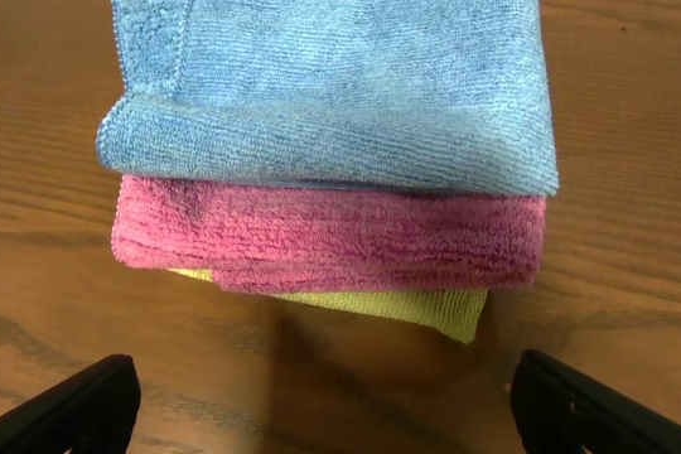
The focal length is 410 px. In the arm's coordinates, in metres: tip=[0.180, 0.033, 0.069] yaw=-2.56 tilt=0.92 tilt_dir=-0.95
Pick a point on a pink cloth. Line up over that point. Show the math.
Pink cloth: at (327, 240)
Spot straight below the gripper: (324, 399)
Gap right in the picture ≈ 0.003 m
Gap up in the picture ≈ 0.048 m
Picture right, in the arm's axes = (cos(yaw), sin(yaw)) = (cos(-2.56), sin(-2.56)) = (-0.836, -0.549)
Picture up, in the arm's axes = (-sin(yaw), cos(yaw)) = (0.549, -0.836)
Move = gap right × picture right + gap up × picture up = 0.003 × (-0.836, -0.549) + 0.048 × (0.549, -0.836) = (0.024, -0.042) m
Target = tip + move = (0.180, 0.033) + (0.024, -0.042) = (0.204, -0.009) m
Distance to move = √(0.024² + (-0.042)²) = 0.048 m
Lined up before moving (within 0.02 m)? 0.048 ≥ 0.02, so no
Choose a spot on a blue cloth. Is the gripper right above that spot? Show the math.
Blue cloth: at (339, 88)
Spot straight below the gripper: (324, 399)
Gap right in the picture ≈ 0.009 m
Gap up in the picture ≈ 0.095 m
Picture right, in the arm's axes = (cos(yaw), sin(yaw)) = (cos(-2.56), sin(-2.56)) = (-0.836, -0.549)
Picture up, in the arm's axes = (-sin(yaw), cos(yaw)) = (0.549, -0.836)
Move = gap right × picture right + gap up × picture up = 0.009 × (-0.836, -0.549) + 0.095 × (0.549, -0.836) = (0.045, -0.084) m
Target = tip + move = (0.180, 0.033) + (0.045, -0.084) = (0.225, -0.051) m
Distance to move = √(0.045² + (-0.084)²) = 0.095 m
Lined up (within 0.02 m)? 0.095 ≥ 0.02, so no
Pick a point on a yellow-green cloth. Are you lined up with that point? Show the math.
Yellow-green cloth: at (415, 309)
Spot straight below the gripper: (324, 399)
Gap right in the picture ≈ 0.038 m
Gap up in the picture ≈ 0.032 m
Picture right, in the arm's axes = (cos(yaw), sin(yaw)) = (cos(-2.56), sin(-2.56)) = (-0.836, -0.549)
Picture up, in the arm's axes = (-sin(yaw), cos(yaw)) = (0.549, -0.836)
Move = gap right × picture right + gap up × picture up = 0.038 × (-0.836, -0.549) + 0.032 × (0.549, -0.836) = (-0.014, -0.048) m
Target = tip + move = (0.180, 0.033) + (-0.014, -0.048) = (0.166, -0.015) m
Distance to move = √((-0.014)² + (-0.048)²) = 0.050 m
Lined up (within 0.02 m)? 0.050 ≥ 0.02, so no
